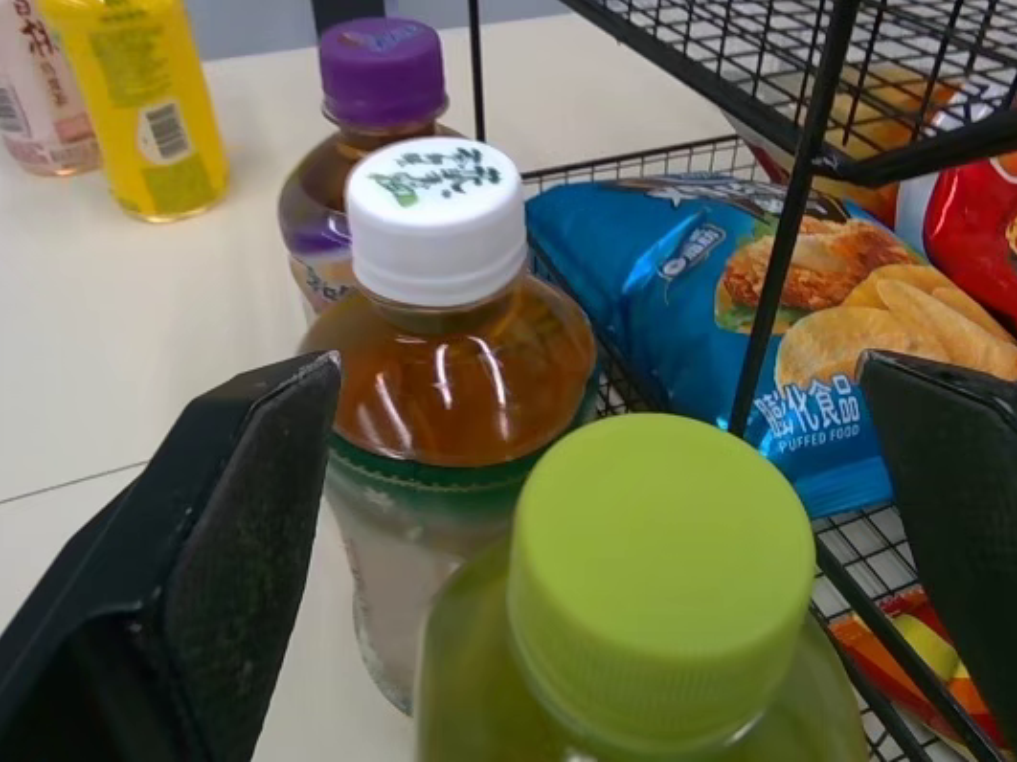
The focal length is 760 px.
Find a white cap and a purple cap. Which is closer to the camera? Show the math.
White cap: at (431, 205), depth ≈ 12.0 cm
Purple cap: at (380, 64), depth ≈ 16.9 cm
Depths: 12.0 < 16.9
Answer: white cap
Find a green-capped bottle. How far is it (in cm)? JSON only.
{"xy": [640, 627], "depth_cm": 6.5}
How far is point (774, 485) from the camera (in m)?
0.08
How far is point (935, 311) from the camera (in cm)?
21.5
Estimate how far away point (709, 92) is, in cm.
15.5
